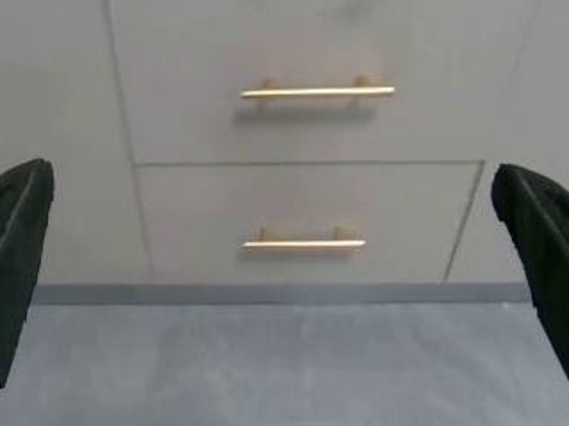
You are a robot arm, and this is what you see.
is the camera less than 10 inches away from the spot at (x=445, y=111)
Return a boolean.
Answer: False
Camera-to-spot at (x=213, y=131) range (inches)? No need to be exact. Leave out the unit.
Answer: 25
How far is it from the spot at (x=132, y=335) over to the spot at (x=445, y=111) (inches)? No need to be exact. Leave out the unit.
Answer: 21
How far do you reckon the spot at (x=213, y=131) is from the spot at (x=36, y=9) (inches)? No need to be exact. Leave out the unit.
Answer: 9
